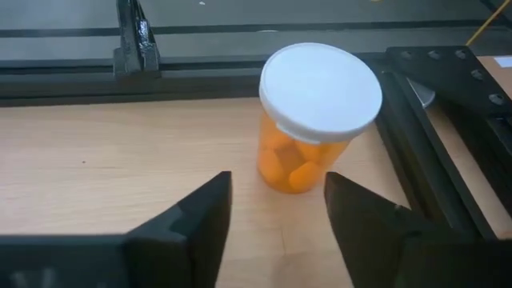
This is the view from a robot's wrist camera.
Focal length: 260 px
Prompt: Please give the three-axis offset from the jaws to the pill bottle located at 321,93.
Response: 15 mm to the right, 39 mm up, 3 mm forward

